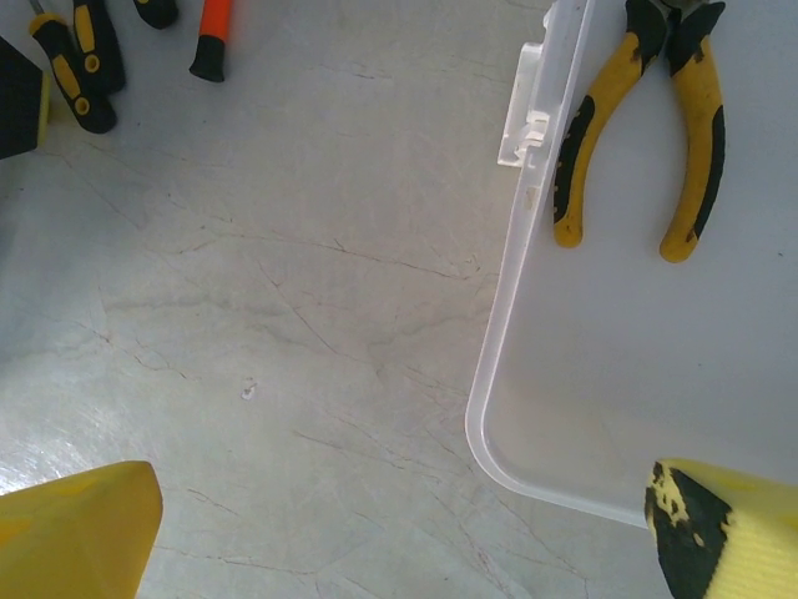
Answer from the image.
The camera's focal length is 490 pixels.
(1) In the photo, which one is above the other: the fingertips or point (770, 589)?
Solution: the fingertips
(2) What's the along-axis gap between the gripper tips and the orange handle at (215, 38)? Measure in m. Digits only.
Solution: 0.187
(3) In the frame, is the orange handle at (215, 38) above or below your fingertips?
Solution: above
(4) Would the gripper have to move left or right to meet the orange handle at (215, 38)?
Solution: left
